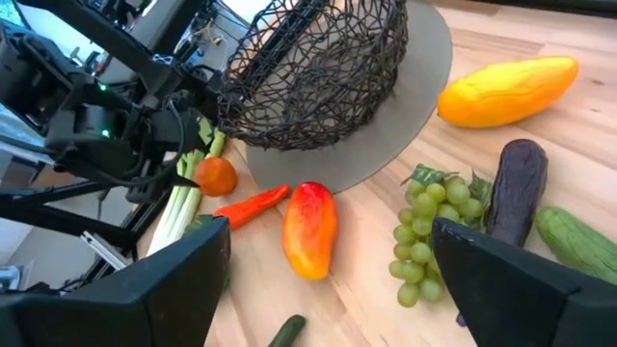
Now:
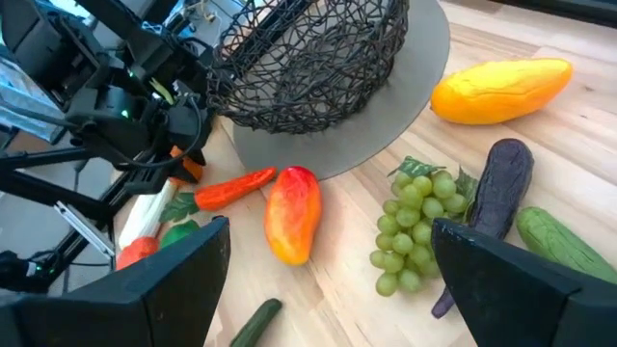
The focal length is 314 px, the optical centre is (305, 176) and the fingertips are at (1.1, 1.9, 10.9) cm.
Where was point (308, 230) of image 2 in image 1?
[325, 245]
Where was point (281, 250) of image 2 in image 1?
[300, 265]
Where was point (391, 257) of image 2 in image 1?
[410, 267]
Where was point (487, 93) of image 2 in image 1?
[493, 95]
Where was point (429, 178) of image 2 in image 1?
[442, 185]
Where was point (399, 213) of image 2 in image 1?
[415, 222]
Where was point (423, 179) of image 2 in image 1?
[436, 186]
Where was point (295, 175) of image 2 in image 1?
[309, 191]
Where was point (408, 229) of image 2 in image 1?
[425, 237]
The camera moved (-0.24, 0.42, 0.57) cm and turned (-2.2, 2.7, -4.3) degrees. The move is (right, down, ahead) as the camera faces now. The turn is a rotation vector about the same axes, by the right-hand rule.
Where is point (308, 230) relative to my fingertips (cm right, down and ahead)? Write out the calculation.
Same point in image 1: (325, 245)
Lens distortion: small
Without the rotation = (325, 245) rotated by (2.2, -2.7, 4.3) degrees = (305, 233)
Shift in x = 305 - 308 = -3 px, too small to triangulate
Depth by eye ≈ 34.7 cm
Right of the camera ≈ 0.2 cm
Down from the camera ≈ 6.1 cm
Offset = (right, down, depth) - fingertips = (0.2, 6.1, 34.7) - (1.1, 1.9, 10.9) = (-0.9, 4.2, 23.8) cm
If I closed now, would that point be between the fingertips? no
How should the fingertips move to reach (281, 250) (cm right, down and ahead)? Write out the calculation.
Same point in image 1: (300, 265)
Lens distortion: small
Without the rotation = (300, 265) rotated by (2.2, -2.7, 4.3) degrees = (279, 251)
Shift in x = 279 - 281 = -2 px, too small to triangulate
Depth by eye ≈ 34.1 cm
Right of the camera = (x - centre x) * depth / focal length = (281 - 305) * 34.1 / 314 = -2.6 cm
Down from the camera = (y - centre y) * depth / focal length = (250 - 176) * 34.1 / 314 = 8.0 cm
Offset = (right, down, depth) - fingertips = (-2.6, 8.0, 34.1) - (1.1, 1.9, 10.9) = (-3.7, 6.1, 23.2) cm
If I closed now, would that point be between the fingertips? no
